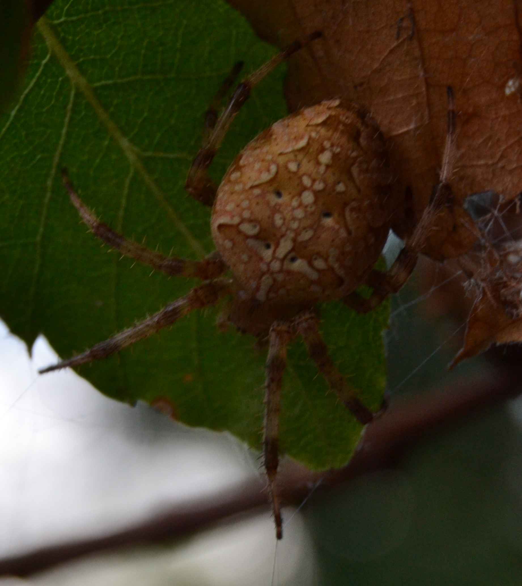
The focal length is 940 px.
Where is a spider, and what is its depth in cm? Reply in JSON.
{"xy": [285, 236], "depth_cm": 5.8}
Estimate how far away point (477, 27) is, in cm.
5.0
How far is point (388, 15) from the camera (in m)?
0.05
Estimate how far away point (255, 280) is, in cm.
6.3
